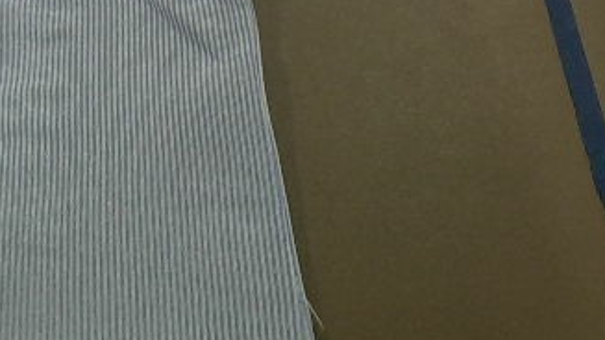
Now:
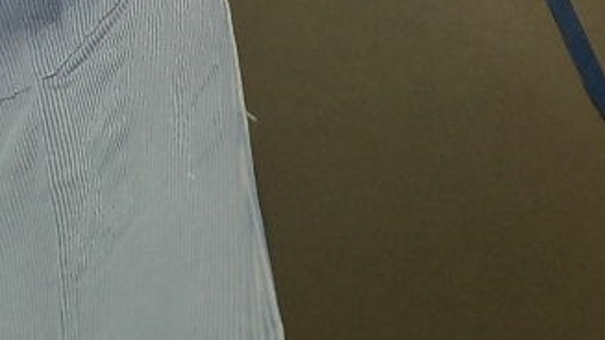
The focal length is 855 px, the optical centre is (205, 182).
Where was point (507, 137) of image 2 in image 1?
[490, 219]
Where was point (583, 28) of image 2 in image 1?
[601, 112]
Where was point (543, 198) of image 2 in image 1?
[520, 300]
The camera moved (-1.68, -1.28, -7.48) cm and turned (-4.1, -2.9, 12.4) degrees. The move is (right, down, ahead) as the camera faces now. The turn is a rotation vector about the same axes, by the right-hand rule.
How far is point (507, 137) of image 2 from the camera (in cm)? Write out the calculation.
Same point in image 1: (490, 219)
Lens distortion: small
With the camera's turn undone = (490, 219) rotated by (4.1, 2.9, -12.4) degrees = (534, 90)
Parallax in y = 90 - 137 = -47 px
Pixels from centre = 90 - 182 = -92 px
Depth = (focal length * move down - pixels from centre * move ahead) / parallax = (855 * (-1.28) - (-92) * (-7.48)) / (-47) = (-1094.4 - 688.16) / (-47) = -1782.56 / (-47) = 37.9 cm
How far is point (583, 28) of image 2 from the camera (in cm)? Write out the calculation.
Same point in image 1: (601, 112)
Lens distortion: small
With the camera's turn undone = (601, 112) rotated by (4.1, 2.9, -12.4) degrees = (628, -44)
Parallax in y = -44 - 28 = -72 px
Pixels from centre = -44 - 182 = -226 px
Depth = (focal length * move down - pixels from centre * move ahead) / parallax = (855 * (-1.28) - (-226) * (-7.48)) / (-72) = (-1094.4 - 1690.48) / (-72) = -2784.88 / (-72) = 38.7 cm
